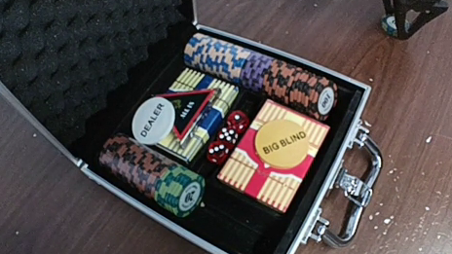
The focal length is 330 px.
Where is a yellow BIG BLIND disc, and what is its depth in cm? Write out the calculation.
Position in the image: (282, 141)
Endpoints: (255, 144), (309, 144)
Size in pixels = 309 − 255 = 54 px
Real size ≈ 4.6 cm
Distance from the camera = focal length × real size ÷ size in pixels = 330 × 4.6 ÷ 54 = 28.1 cm
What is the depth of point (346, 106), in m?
0.301
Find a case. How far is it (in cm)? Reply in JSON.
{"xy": [74, 18], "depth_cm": 20.2}
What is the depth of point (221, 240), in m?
0.260
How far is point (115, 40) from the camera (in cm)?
26.3
